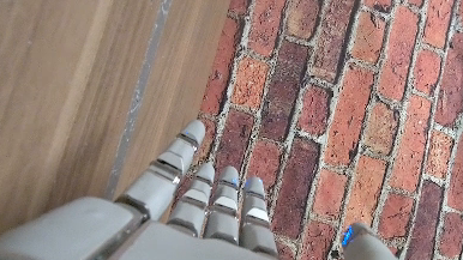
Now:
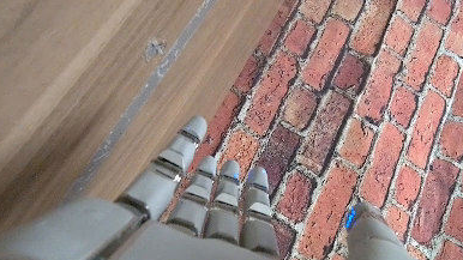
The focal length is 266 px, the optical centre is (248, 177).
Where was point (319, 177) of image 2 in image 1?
[334, 85]
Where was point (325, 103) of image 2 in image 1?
[329, 3]
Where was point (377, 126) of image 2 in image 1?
[388, 13]
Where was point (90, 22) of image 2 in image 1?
out of view
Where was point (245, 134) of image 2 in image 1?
[252, 60]
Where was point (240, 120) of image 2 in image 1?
[244, 46]
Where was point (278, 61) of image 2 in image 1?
out of view
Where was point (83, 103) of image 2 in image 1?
[112, 55]
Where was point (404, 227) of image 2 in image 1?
[427, 113]
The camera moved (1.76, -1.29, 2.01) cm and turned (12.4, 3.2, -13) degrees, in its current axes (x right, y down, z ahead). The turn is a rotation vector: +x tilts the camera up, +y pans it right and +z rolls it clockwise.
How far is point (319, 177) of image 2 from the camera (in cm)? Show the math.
Same point in image 1: (334, 85)
Lens distortion: small, but non-square pixels can throw off triangulation
Depth by eye ≈ 53.2 cm
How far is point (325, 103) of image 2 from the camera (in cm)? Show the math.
Same point in image 1: (329, 3)
Lens distortion: small, but non-square pixels can throw off triangulation
Depth by eye ≈ 56.8 cm
